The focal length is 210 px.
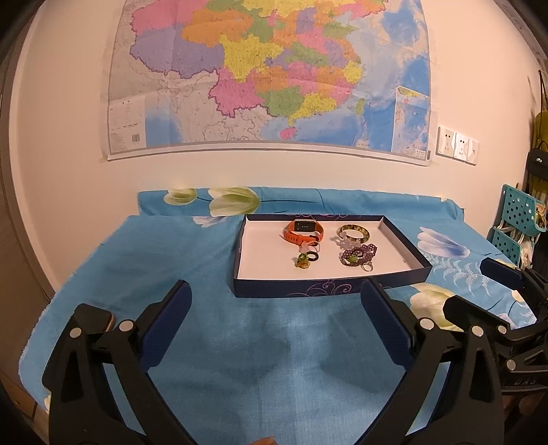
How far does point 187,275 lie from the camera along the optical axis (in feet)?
0.91

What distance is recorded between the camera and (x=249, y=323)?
21.7cm

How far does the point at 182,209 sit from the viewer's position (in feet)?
1.58

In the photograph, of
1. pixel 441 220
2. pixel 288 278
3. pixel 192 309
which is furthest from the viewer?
pixel 441 220

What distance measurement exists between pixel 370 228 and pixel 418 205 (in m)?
0.24

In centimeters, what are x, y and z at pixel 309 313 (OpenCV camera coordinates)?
(4.0, 11.0, 23.3)

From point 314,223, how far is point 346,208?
0.505ft

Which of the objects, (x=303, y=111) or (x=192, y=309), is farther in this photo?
(x=303, y=111)

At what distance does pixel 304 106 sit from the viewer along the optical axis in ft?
1.39

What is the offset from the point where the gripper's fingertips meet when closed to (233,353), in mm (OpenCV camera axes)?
(-43, 99, 49)

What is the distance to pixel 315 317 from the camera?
22.7cm

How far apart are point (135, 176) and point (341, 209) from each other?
551 mm

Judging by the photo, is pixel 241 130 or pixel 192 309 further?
pixel 241 130

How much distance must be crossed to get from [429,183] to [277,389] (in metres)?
0.66

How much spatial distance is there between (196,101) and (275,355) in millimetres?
502

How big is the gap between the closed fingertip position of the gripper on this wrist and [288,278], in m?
0.16

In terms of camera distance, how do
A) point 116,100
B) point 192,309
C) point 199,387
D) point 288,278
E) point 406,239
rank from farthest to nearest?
point 116,100, point 406,239, point 288,278, point 192,309, point 199,387

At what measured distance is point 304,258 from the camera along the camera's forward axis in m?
0.31

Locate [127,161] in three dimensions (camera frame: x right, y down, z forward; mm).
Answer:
(-397, -160, 448)

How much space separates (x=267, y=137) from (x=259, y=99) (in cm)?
9.0

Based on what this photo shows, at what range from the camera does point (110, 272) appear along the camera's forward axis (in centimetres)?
25.3

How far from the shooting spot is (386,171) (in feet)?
1.64

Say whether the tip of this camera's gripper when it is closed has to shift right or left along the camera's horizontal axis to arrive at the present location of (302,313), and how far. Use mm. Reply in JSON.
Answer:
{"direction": "right", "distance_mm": 33}

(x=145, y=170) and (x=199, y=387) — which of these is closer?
(x=199, y=387)

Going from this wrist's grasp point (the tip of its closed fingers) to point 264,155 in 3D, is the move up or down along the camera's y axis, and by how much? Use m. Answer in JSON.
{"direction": "up", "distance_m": 0.187}

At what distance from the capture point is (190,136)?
439mm

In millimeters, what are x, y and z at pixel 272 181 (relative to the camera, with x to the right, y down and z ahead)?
(-8, -94, 499)
